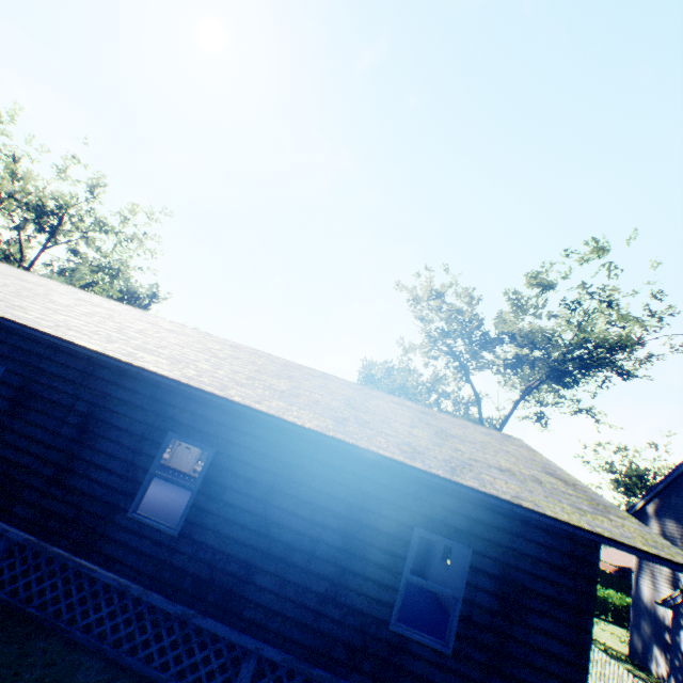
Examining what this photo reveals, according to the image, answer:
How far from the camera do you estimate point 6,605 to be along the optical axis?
19.5 feet

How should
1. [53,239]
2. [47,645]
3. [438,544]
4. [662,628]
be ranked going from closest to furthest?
1. [47,645]
2. [438,544]
3. [662,628]
4. [53,239]

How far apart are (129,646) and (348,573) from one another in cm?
382

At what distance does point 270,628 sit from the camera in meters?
5.68

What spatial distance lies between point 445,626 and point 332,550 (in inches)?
245

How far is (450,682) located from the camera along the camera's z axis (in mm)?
5387

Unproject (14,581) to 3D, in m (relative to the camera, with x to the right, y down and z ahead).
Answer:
(-6.33, 4.63, 6.61)

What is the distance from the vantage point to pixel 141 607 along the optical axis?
5.88 meters

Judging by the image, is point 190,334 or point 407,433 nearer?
point 407,433

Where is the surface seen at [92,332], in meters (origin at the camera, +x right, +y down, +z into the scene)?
(-5.22, -0.19, 7.15)

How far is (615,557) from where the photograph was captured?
53031 millimetres

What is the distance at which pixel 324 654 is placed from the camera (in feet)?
18.2

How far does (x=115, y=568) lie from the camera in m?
6.02

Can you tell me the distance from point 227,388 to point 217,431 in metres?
1.18

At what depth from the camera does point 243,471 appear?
6496 millimetres

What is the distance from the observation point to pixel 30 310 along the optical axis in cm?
739

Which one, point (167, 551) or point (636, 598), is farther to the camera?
point (636, 598)

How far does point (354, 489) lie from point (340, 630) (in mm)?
2158

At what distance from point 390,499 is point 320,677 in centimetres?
281

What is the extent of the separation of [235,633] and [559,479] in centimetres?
692

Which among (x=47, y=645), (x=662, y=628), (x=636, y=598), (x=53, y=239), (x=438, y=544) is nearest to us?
(x=47, y=645)

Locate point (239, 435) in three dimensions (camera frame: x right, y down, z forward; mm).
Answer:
(-2003, 1856, 6711)

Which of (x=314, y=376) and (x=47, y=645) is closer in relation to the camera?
(x=47, y=645)
